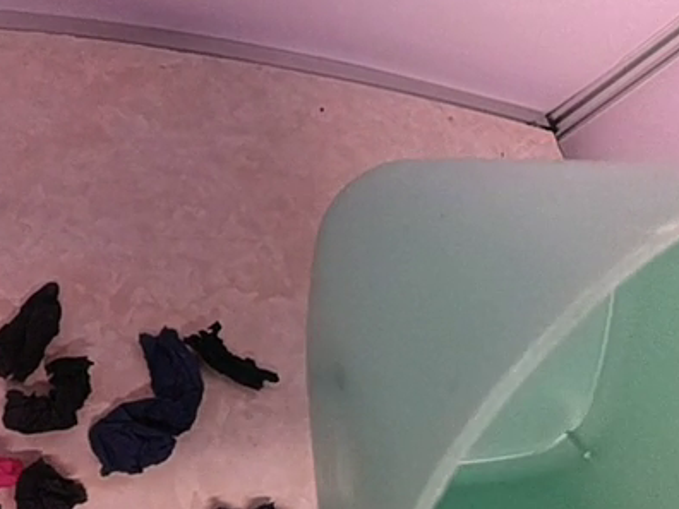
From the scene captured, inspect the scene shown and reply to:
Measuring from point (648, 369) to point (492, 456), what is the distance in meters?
0.08

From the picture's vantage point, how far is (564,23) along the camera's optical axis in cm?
60.5

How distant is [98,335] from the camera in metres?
0.34

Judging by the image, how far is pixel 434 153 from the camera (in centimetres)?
59.6

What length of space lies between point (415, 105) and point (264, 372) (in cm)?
34.7

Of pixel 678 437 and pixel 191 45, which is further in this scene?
pixel 191 45

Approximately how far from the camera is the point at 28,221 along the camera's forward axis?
1.142ft

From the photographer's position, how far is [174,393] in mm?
342

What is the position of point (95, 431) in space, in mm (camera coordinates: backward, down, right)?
(-314, 99, -138)

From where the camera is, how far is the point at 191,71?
470 millimetres

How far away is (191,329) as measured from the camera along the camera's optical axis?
0.38 metres

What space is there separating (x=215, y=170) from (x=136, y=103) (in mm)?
80

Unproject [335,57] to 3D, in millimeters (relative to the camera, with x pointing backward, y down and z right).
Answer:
(-588, -198, -5)

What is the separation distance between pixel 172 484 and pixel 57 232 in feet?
0.56

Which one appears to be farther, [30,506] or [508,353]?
[30,506]

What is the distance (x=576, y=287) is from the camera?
0.202 feet

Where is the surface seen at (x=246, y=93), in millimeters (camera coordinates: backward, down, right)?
(-492, -135, -78)

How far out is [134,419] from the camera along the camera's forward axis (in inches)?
12.94

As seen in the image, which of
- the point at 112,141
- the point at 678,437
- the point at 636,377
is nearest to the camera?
the point at 678,437

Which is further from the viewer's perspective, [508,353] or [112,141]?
[112,141]

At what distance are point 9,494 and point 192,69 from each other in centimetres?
34.7

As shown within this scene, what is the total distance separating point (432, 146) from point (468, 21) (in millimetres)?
136

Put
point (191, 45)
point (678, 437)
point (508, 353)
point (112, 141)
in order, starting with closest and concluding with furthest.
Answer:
point (508, 353) < point (678, 437) < point (112, 141) < point (191, 45)
